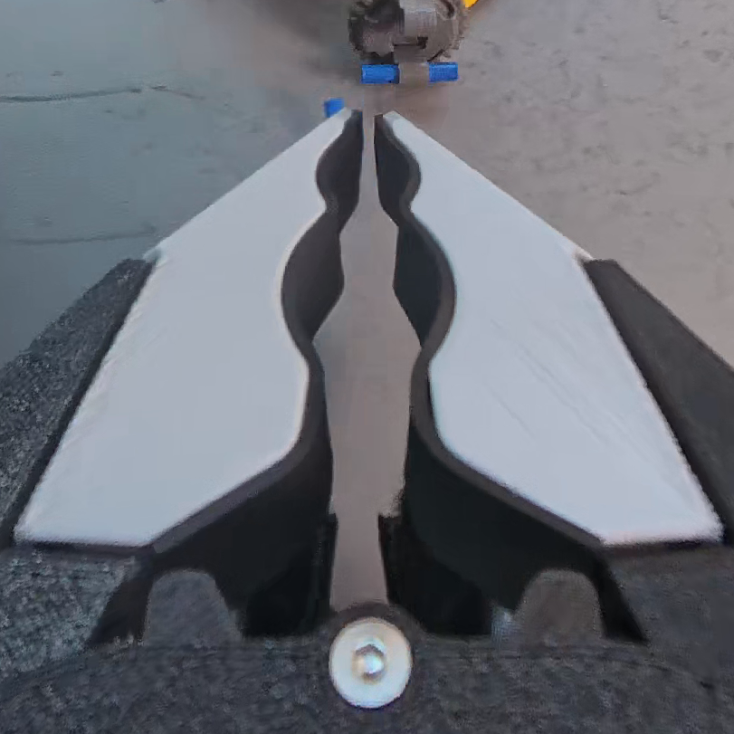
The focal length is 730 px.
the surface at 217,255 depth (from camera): 0.095 m.
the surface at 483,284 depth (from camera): 0.092 m.
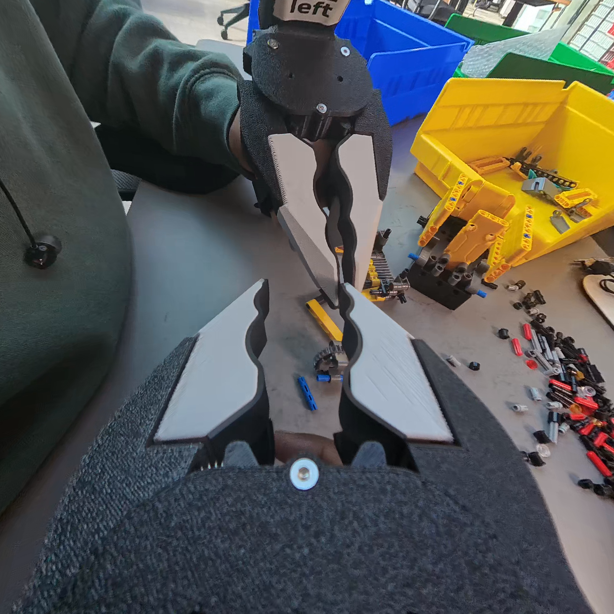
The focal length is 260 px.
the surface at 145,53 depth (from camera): 0.213 m.
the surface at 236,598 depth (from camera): 0.038 m.
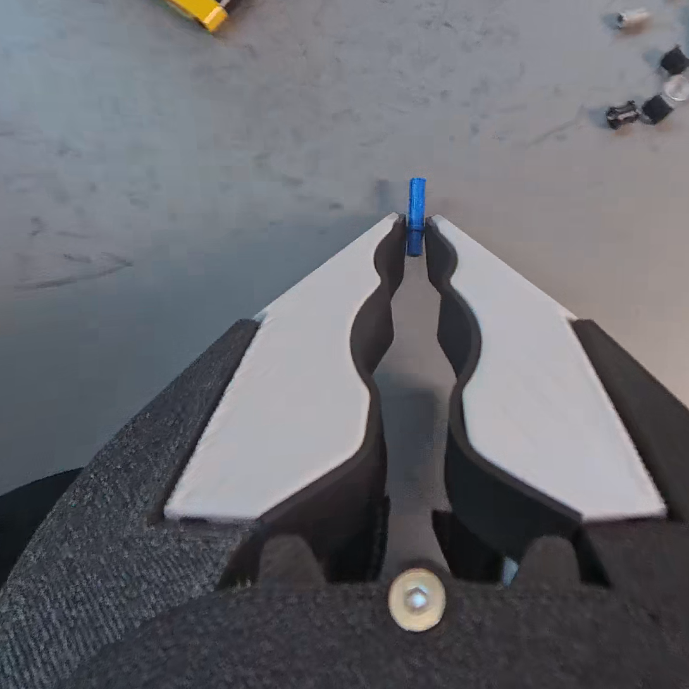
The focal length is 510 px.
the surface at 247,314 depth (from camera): 0.161 m.
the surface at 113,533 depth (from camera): 0.070 m.
